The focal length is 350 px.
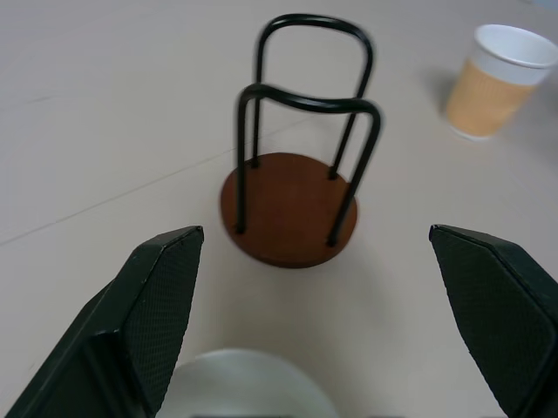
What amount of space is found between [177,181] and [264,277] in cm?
10.7

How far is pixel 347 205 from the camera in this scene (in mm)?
205

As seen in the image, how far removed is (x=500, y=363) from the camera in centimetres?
7.1

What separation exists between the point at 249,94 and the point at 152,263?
0.326 feet

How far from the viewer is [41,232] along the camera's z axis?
237mm

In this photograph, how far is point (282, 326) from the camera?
0.21 m

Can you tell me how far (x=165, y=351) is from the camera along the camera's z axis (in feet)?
0.24

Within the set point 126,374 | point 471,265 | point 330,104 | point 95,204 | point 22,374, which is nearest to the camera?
point 126,374

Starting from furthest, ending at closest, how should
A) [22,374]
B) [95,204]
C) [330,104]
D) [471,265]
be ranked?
[95,204]
[22,374]
[330,104]
[471,265]

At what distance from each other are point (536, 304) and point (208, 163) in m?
0.26

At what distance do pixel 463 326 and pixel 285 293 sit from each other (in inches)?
5.82

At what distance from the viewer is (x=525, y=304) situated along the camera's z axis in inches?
2.51

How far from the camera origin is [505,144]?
34.4 centimetres

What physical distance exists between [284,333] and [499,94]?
273mm

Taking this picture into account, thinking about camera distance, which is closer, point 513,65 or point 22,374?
point 22,374

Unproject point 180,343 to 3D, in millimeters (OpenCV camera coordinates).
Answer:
(-24, 32, 83)

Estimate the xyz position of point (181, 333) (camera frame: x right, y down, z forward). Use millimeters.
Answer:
(-24, 30, 84)

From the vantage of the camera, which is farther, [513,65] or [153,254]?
[513,65]

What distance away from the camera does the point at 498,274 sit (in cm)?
7.2

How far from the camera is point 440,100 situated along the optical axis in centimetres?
37.6

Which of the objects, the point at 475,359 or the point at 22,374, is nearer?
the point at 475,359

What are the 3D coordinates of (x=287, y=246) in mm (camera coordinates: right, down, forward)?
(5, 24, 233)

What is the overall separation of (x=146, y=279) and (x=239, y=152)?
12.2 cm
